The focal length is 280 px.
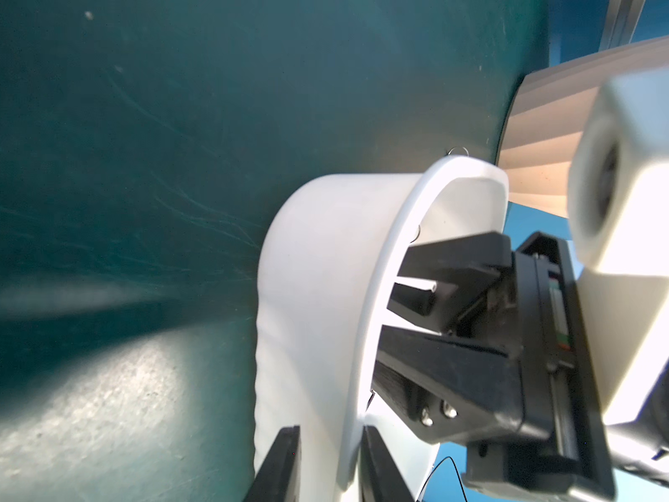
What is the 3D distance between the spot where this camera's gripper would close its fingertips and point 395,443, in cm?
17.2

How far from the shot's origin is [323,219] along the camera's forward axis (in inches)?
3.93

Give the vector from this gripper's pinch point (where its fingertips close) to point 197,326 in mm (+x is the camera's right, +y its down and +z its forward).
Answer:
(-50, -28, 10)

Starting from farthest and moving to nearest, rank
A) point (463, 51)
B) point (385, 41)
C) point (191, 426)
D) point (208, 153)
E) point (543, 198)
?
point (543, 198), point (463, 51), point (385, 41), point (191, 426), point (208, 153)

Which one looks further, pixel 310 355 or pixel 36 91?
pixel 310 355

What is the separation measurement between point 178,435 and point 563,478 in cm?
14.0

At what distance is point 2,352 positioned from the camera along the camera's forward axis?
0.065 m

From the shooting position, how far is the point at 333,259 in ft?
0.292

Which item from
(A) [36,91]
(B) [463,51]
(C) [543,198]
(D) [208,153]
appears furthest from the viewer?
(C) [543,198]

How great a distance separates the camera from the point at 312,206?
10.8 cm

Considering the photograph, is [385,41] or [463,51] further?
[463,51]

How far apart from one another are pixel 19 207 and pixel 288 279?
70 millimetres

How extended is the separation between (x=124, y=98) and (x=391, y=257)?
0.256 ft

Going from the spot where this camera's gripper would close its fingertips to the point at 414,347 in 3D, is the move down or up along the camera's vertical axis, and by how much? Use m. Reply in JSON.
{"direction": "up", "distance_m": 0.018}

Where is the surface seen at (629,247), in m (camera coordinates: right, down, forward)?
(0.066, -0.001, 0.064)

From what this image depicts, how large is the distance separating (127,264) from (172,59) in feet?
0.180

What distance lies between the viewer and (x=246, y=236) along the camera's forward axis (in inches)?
4.33

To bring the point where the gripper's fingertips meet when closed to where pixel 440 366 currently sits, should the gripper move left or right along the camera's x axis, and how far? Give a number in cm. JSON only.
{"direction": "right", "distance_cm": 4.2}

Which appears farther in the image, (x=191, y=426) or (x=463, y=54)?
(x=463, y=54)

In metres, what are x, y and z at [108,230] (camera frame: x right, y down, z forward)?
(-0.062, -0.005, 0.076)

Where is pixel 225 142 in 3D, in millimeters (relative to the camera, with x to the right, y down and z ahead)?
(-36, -34, 95)

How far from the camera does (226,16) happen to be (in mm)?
86

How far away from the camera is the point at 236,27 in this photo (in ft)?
0.291

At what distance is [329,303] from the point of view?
86 mm

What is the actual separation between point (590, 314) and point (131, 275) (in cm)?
16.7

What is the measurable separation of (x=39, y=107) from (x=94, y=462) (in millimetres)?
98

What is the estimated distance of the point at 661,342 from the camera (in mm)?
82
